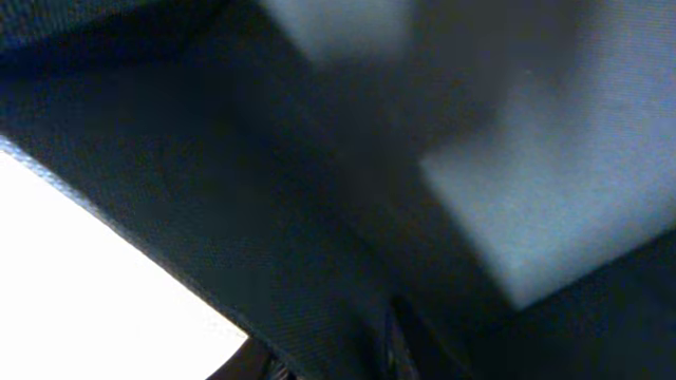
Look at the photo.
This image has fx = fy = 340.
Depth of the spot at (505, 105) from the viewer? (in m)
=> 0.106 m
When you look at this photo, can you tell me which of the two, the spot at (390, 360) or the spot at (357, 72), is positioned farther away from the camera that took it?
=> the spot at (357, 72)
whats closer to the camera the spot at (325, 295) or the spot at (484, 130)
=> the spot at (325, 295)
